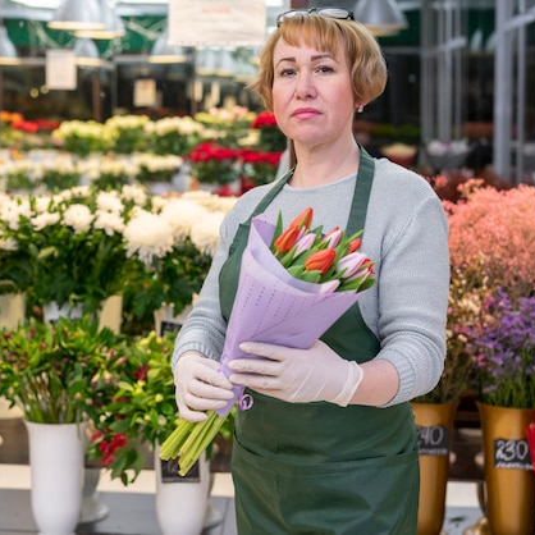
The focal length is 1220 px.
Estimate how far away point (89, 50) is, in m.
4.789
